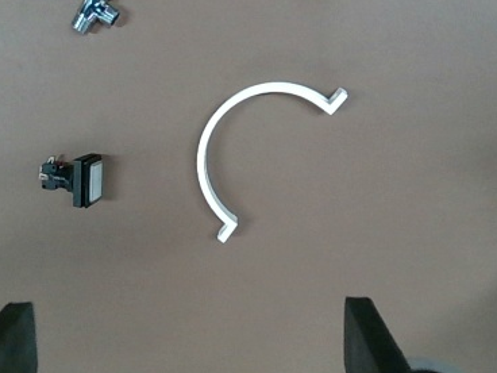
<question>Is the white curved strip at <324, 103> on the left or right of the gripper as seen in the photo?</question>
<answer>Going by the photo, right.</answer>
<question>Project the fingertip-to-white curved strip at <324, 103> vector onto the approach axis: how long is it? No need to be exact.</question>
<answer>Around 36 centimetres forward.</answer>
